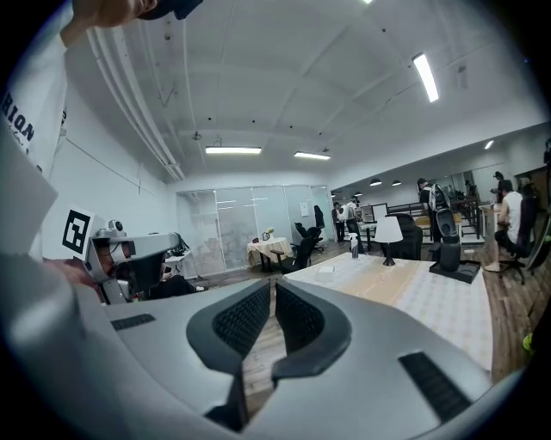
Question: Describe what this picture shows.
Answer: A wide-angle view past a gripper's grey and black jaws shows a large workspace with a long table, a white-shaded lamp, black office chairs, glass panels and several people in the background.

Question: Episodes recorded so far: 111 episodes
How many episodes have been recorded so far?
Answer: 111 episodes

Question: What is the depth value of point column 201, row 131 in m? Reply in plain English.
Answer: About 2.61 m from the camera.

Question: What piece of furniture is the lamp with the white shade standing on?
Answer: The long table

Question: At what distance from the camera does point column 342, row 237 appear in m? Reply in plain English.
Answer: I'd estimate 4.95 m.

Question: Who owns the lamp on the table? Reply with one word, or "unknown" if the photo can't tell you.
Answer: Unknown

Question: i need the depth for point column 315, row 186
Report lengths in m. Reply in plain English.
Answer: 4.97 m or so.

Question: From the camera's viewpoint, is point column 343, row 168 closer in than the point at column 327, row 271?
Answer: no

